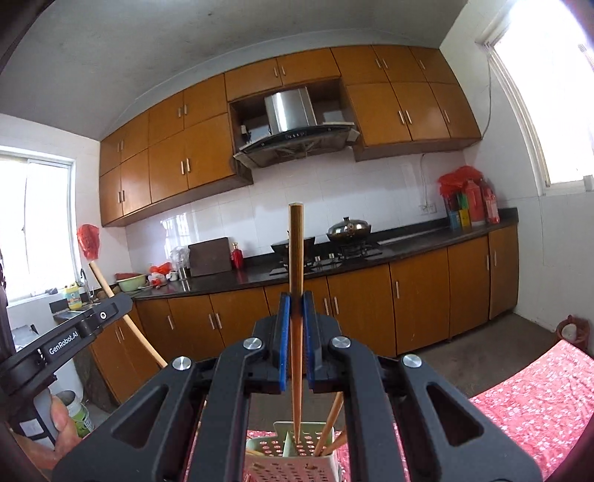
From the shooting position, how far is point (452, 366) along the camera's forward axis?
105.2cm

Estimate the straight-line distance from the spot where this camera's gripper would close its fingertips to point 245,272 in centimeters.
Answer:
165.6

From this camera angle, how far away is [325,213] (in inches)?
73.90

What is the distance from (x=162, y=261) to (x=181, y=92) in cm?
167.7

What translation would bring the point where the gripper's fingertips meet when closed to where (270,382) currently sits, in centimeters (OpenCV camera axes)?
(-1.0, 1.0, -6.5)

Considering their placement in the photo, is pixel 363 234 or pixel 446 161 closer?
pixel 363 234

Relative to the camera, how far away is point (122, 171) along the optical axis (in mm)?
1674

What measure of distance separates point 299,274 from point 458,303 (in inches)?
64.52

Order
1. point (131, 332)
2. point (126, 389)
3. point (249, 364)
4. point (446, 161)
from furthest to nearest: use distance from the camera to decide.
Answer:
point (446, 161) > point (131, 332) > point (126, 389) > point (249, 364)

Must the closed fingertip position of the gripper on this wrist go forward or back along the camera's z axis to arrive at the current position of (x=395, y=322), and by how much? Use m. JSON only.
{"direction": "forward", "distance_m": 1.178}

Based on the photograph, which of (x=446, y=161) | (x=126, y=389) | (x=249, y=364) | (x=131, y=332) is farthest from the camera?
(x=446, y=161)

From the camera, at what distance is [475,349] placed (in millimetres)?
1090

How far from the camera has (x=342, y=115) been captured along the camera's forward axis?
181.2cm

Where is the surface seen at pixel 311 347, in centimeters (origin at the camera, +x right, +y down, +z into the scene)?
(0.5, 3.9, 7.7)

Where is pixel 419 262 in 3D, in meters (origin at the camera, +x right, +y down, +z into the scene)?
(0.752, 0.130, 1.262)

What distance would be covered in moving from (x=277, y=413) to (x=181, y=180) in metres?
1.779

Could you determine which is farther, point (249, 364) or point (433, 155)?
point (433, 155)

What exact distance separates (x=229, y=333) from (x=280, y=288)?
0.500 metres

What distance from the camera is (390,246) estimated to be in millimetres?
1498

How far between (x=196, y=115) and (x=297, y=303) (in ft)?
6.485

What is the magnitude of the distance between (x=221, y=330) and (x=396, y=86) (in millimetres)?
2239

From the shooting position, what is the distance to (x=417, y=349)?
1363 mm

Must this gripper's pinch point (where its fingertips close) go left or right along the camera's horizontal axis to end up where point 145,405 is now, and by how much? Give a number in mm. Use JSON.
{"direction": "left", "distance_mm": 47}

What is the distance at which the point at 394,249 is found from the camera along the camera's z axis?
1.418 metres

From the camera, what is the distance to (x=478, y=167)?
151.8 cm

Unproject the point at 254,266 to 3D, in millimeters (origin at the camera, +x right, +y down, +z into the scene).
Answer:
(-348, 211, 1866)

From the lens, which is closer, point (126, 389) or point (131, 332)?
point (126, 389)
